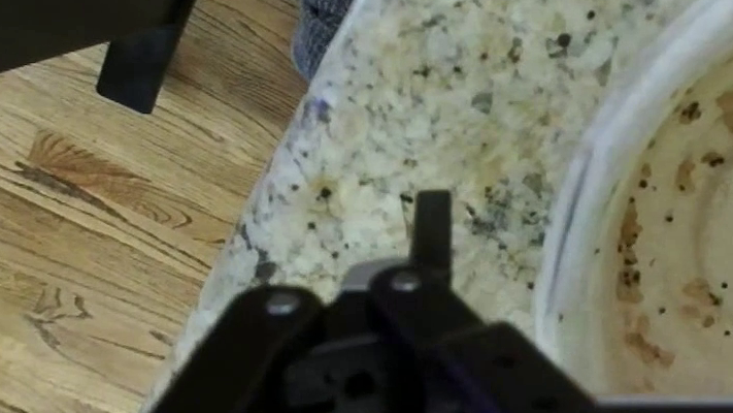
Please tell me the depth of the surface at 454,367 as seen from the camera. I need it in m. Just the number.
0.09
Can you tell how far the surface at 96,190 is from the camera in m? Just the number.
1.27
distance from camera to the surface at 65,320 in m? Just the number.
1.35
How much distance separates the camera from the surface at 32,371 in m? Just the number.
1.38
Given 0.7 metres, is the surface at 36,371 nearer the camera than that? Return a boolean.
False
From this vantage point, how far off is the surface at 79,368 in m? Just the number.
1.37
